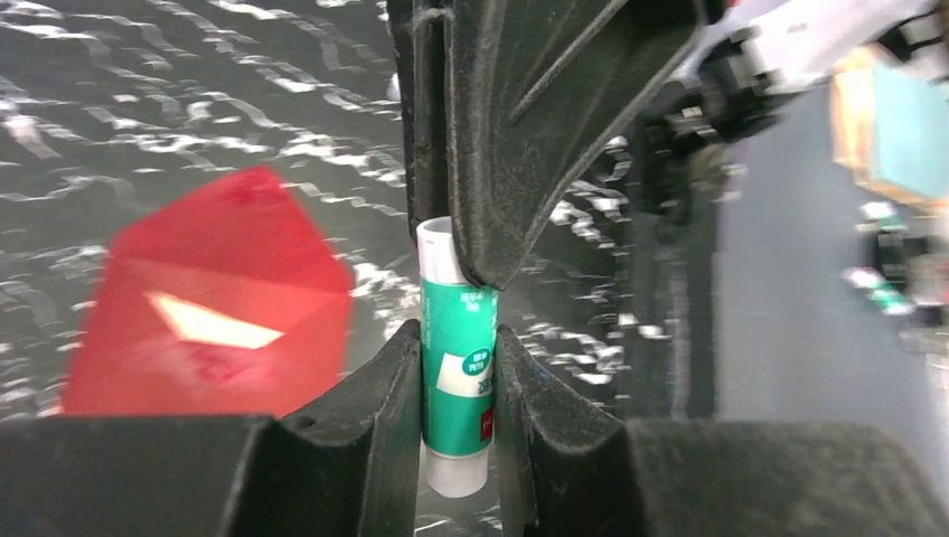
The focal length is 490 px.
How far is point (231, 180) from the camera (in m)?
0.34
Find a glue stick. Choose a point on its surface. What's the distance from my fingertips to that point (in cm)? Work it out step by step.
Where the fingertips would meet: pixel (458, 330), depth ≈ 14.9 cm
Glue stick: pixel (459, 304), depth ≈ 11.1 cm
Ahead = object depth − fingertip depth = 11.1 − 14.9 = -3.8 cm
Right of the fingertips ≈ 0.1 cm
Down from the fingertips ≈ -1.0 cm
Distance = √(ahead² + right² + down²) = √((-3.8)² + 0.1² + (-1.0)²) = 3.9 cm
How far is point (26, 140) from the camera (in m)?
0.32
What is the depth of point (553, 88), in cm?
10.6
